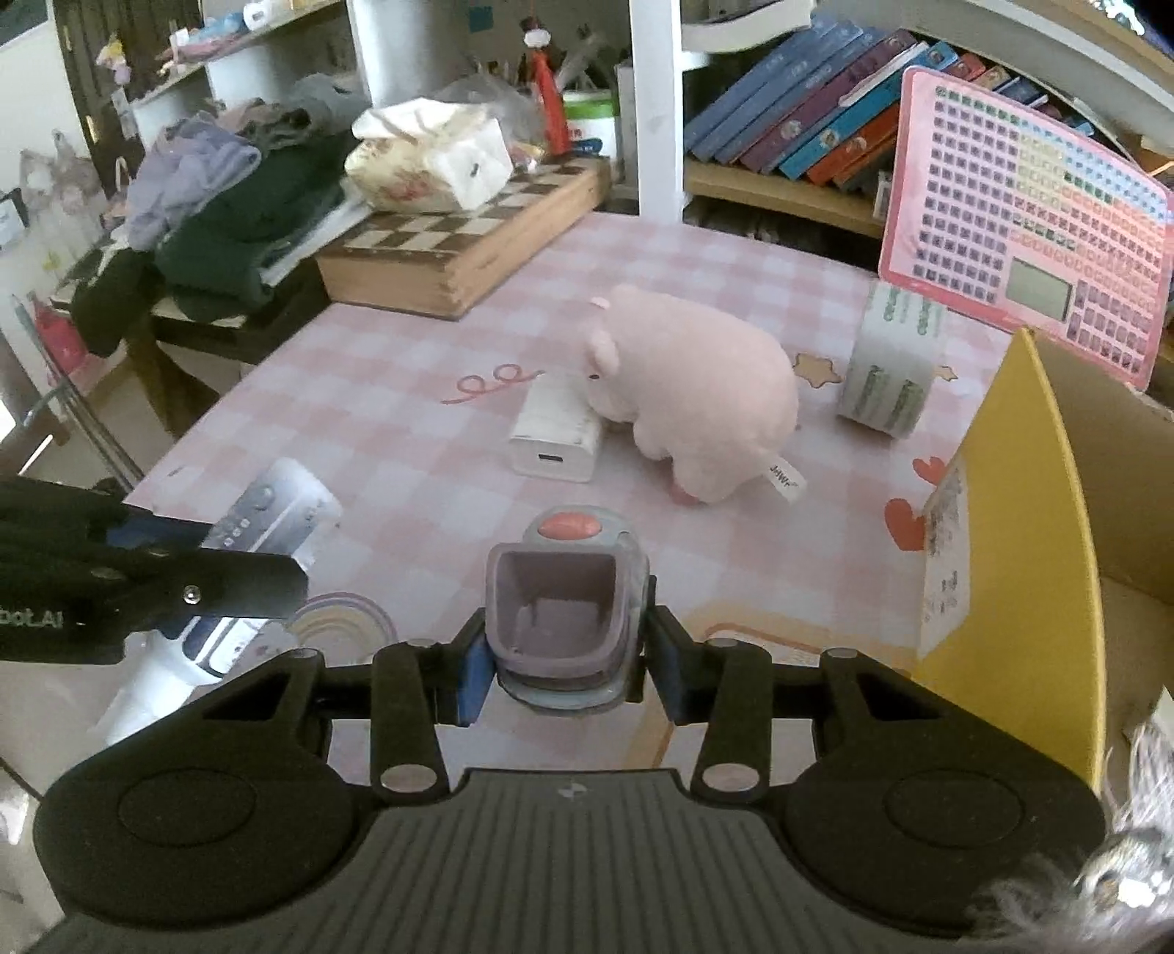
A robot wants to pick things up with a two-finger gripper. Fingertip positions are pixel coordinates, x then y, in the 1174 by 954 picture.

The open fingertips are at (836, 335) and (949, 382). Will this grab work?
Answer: Yes

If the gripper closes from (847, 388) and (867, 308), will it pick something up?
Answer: Yes

